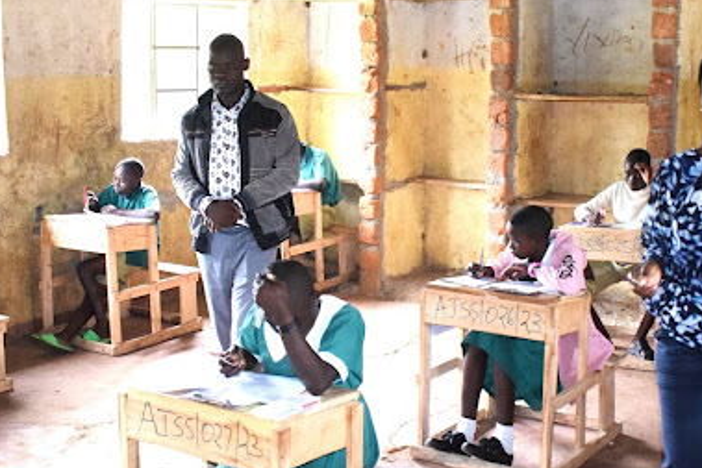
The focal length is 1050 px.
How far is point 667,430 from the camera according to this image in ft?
9.50

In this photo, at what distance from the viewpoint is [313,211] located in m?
8.24

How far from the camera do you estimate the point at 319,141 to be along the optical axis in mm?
8996

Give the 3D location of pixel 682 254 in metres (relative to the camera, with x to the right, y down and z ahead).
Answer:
(0.92, 0.06, 2.88)

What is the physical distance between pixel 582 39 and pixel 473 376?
176 inches

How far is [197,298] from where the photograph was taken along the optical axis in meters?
7.94

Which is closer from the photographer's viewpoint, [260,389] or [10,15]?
[260,389]

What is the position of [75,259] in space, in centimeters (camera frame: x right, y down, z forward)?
(-188, 18, 723)

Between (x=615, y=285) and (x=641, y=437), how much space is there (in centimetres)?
291

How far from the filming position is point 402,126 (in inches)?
339

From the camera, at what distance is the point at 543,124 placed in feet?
27.4

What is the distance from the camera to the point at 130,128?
26.1 feet

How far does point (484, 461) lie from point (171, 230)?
4.00 m

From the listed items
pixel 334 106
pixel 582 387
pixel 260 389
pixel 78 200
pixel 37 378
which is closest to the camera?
pixel 260 389

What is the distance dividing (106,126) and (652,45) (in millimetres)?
3926

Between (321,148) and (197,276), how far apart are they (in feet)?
7.03

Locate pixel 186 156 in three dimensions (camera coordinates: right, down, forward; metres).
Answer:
(-0.80, -0.38, 5.12)

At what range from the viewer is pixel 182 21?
8210 millimetres

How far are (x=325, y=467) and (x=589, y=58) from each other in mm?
5889

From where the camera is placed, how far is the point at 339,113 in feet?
29.1

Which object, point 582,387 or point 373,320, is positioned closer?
point 582,387

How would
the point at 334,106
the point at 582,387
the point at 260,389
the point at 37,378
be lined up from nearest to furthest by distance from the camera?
1. the point at 260,389
2. the point at 582,387
3. the point at 37,378
4. the point at 334,106

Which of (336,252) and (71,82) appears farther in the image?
(336,252)
